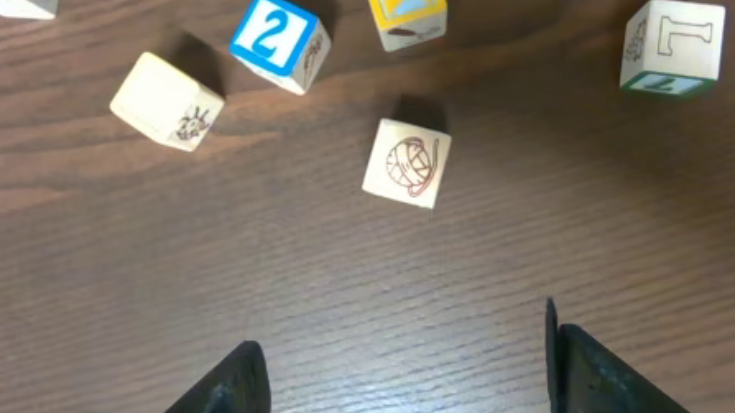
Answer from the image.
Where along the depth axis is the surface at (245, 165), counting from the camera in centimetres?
About 25.5 cm from the camera.
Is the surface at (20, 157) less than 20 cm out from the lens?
no
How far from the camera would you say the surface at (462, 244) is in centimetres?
Close to 24.2 cm.
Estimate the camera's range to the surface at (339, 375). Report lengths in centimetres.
24.6 cm.
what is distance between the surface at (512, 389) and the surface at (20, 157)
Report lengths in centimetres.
Straight line: 25.9 cm.
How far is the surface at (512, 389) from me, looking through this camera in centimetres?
Close to 23.7 cm.
